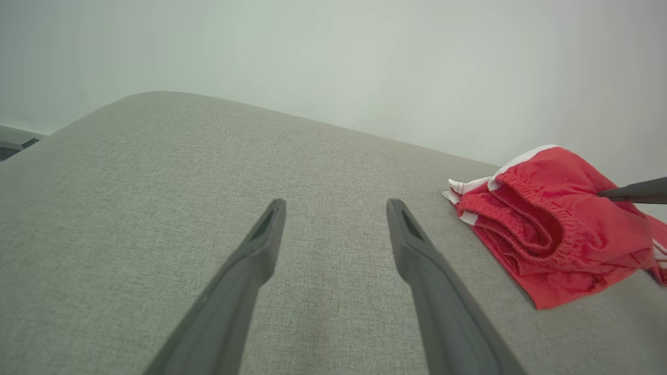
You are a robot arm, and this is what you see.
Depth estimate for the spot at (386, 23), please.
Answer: 49 cm
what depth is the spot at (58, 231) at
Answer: 17 cm
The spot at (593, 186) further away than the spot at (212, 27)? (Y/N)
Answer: N
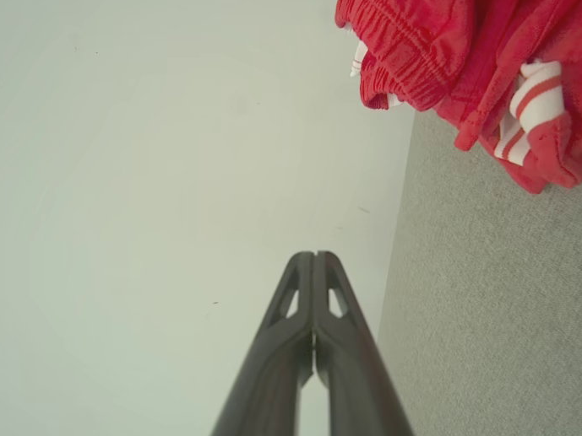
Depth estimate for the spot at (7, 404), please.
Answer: 84 cm
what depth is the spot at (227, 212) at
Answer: 62 cm
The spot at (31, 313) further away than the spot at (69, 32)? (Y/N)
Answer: Y
